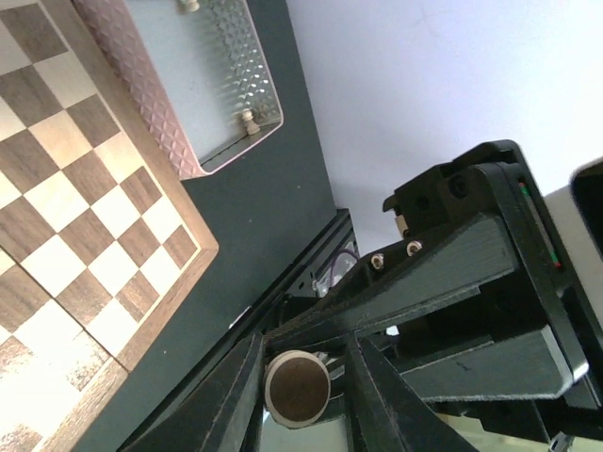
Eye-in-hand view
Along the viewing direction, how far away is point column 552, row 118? About 0.554 meters.
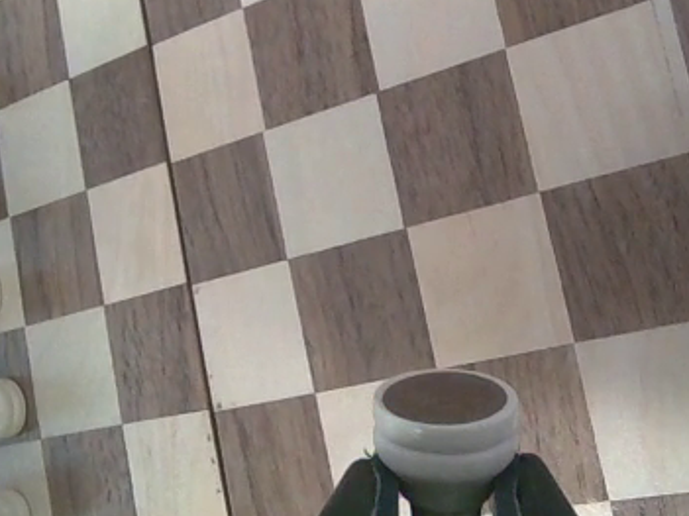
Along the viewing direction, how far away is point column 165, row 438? About 0.194 meters.
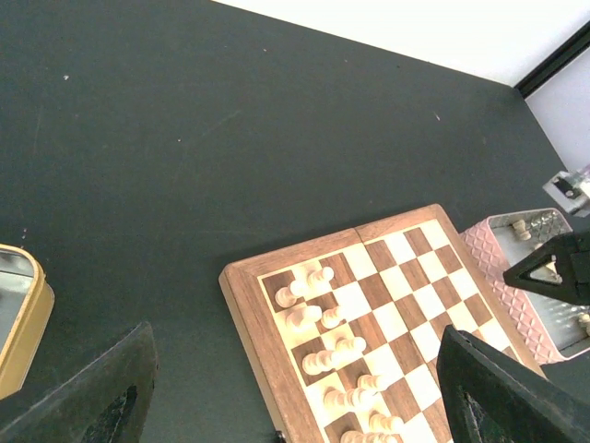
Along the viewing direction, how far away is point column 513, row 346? About 0.381 meters.
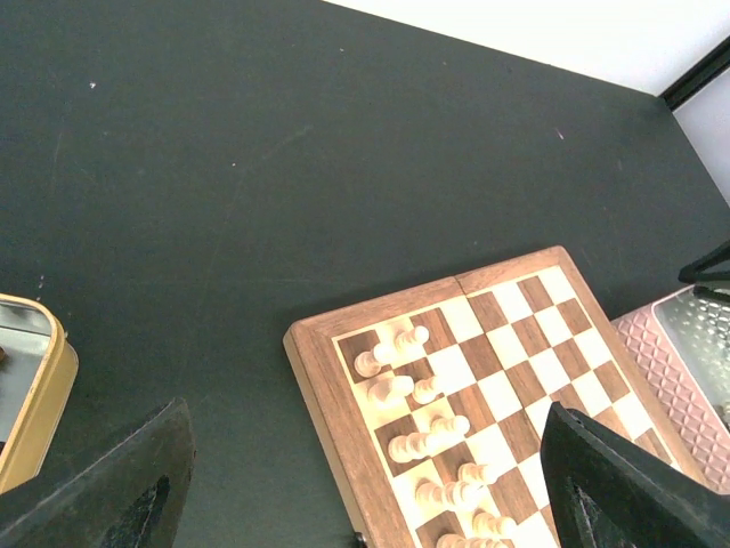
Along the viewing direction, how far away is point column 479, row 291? About 0.362 meters.
